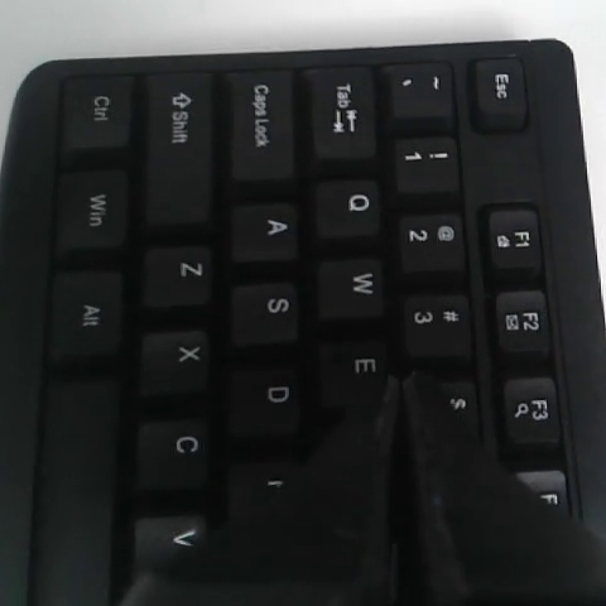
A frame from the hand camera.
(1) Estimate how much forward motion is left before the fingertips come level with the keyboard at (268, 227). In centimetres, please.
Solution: The forward offset of the keyboard at (268, 227) from the gripper's fingertips along the approach axis is 3.7 centimetres.
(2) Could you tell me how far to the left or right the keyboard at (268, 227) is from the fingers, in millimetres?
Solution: For the fingers to line up with the keyboard at (268, 227), the hand should shift 29 millimetres left.
